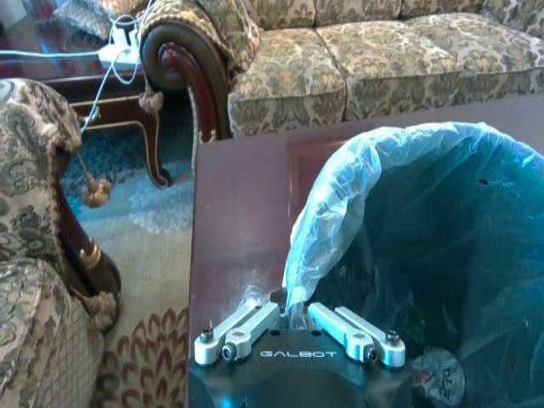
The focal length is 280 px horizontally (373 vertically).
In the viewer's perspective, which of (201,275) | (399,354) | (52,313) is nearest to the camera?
(399,354)

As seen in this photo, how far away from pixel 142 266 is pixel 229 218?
773mm

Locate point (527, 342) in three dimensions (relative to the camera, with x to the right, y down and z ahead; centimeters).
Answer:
(21.3, 8.7, 23.2)

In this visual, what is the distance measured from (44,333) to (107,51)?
950 mm

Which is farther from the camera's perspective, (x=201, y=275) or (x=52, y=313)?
(x=52, y=313)

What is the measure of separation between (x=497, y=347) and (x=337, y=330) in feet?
0.698

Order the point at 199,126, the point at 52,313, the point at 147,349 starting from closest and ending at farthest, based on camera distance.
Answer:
the point at 52,313, the point at 147,349, the point at 199,126

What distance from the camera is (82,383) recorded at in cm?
82.7

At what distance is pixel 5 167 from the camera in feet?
2.128

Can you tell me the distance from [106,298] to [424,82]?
143.6 cm

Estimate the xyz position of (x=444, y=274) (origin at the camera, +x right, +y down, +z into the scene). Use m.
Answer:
(0.175, 0.054, 0.284)

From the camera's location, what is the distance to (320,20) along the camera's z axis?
1.615 meters

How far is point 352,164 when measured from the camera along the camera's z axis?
18.1 cm

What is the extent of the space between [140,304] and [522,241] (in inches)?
47.42

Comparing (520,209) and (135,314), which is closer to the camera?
(520,209)

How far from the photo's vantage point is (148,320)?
1.081m

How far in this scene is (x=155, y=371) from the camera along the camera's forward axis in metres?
0.965

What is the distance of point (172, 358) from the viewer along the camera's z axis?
0.990 metres

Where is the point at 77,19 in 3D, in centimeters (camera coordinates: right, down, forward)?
(-99.7, -70.3, 138.5)

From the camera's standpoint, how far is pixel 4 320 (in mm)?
577

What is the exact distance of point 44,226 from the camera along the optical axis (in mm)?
698

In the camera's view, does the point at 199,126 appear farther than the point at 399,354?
Yes

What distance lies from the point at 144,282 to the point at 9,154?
0.631 m
